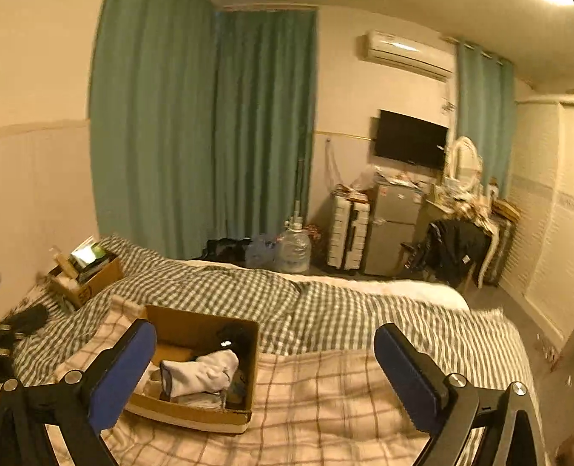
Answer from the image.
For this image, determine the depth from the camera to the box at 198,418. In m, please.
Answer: 0.288
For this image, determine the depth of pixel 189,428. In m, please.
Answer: 0.316
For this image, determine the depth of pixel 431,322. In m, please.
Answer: 0.556
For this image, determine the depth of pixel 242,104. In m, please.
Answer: 2.229
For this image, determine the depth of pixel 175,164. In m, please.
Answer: 1.651
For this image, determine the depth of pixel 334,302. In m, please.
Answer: 0.622
